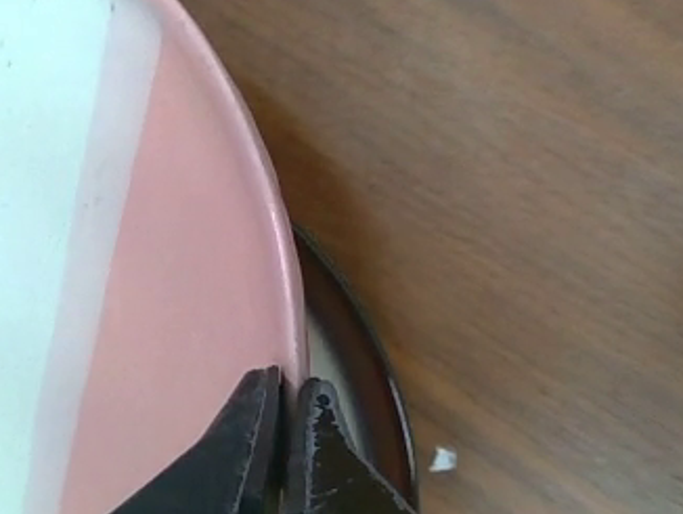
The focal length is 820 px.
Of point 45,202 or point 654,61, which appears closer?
point 45,202

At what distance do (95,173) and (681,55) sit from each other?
0.16m

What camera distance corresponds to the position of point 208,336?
0.16 m

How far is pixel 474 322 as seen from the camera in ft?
0.80

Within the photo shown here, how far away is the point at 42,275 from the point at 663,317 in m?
0.17

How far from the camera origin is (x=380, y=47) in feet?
0.81

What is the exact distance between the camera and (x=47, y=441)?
0.19 meters

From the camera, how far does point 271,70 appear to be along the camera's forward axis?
253 mm

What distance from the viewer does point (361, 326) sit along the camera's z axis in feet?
0.75

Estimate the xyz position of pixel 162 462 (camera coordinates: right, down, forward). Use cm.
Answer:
(-3.7, 4.2, 16.6)

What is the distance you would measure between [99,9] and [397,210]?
10.7 cm

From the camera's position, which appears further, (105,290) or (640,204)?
(640,204)

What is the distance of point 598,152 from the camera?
23.6cm

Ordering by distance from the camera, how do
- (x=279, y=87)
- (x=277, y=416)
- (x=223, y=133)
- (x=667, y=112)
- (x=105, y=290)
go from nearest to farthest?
(x=277, y=416)
(x=223, y=133)
(x=105, y=290)
(x=667, y=112)
(x=279, y=87)

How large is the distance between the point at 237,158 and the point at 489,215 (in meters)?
0.11

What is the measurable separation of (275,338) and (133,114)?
65mm

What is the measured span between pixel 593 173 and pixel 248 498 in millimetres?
177

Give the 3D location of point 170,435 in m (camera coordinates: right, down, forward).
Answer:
(-0.035, 0.036, 0.165)

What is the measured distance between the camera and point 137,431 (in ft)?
0.57

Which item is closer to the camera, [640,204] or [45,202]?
[45,202]

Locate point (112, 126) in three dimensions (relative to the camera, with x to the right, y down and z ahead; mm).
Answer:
(-50, -29, 179)

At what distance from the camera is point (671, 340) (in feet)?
0.77

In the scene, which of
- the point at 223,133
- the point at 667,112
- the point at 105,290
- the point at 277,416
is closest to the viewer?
the point at 277,416
